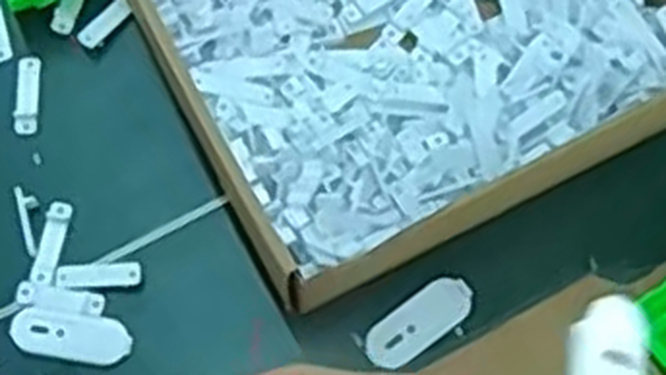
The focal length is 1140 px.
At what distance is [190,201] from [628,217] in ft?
0.617

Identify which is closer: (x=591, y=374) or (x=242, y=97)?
(x=591, y=374)

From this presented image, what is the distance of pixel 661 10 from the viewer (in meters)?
0.482

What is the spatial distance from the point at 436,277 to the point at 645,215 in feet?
0.308

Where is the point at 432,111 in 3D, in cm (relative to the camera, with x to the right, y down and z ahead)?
(4.3, -3.3, 49.2)

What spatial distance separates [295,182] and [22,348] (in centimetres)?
13.4

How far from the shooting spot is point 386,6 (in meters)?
0.516

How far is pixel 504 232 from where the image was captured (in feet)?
1.604

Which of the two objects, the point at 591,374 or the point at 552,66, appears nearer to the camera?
the point at 591,374

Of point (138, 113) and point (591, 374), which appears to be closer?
point (591, 374)

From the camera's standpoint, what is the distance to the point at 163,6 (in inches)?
18.83

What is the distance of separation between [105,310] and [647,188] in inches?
9.36

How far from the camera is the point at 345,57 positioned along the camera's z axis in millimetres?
505

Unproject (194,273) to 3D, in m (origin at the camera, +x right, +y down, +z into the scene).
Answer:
(-0.059, 0.037, 0.480)

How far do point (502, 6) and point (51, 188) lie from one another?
0.214 m

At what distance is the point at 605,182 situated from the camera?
497 mm

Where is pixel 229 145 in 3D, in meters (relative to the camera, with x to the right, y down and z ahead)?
(-0.042, -0.017, 0.455)

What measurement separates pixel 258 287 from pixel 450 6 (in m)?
0.153

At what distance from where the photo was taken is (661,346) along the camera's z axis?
1.509 feet

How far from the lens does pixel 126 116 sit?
1.674 feet

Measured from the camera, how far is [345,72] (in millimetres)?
498
